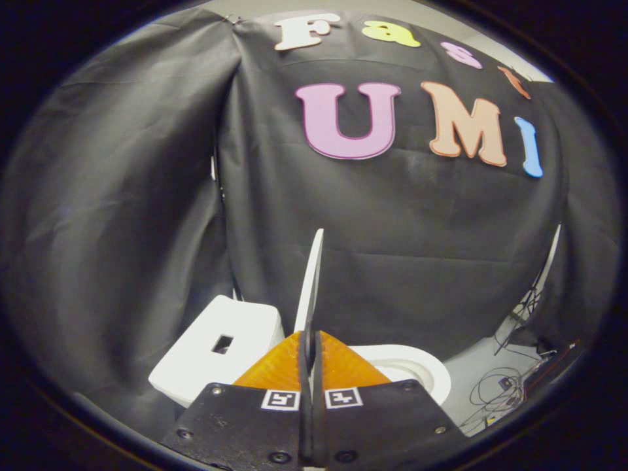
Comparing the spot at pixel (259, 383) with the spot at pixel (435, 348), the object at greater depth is the spot at pixel (435, 348).
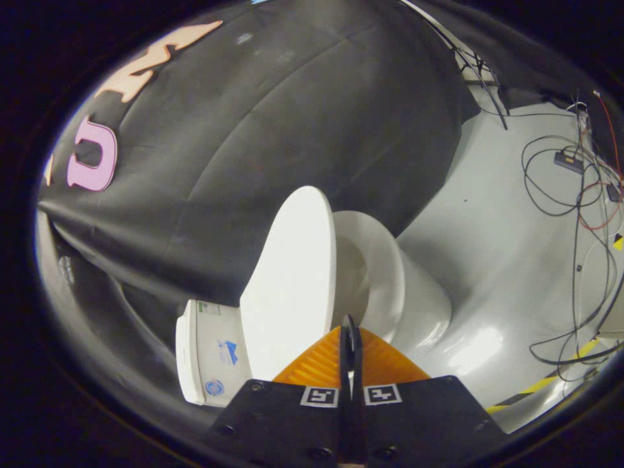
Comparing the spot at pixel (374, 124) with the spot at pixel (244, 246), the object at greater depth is the spot at pixel (244, 246).
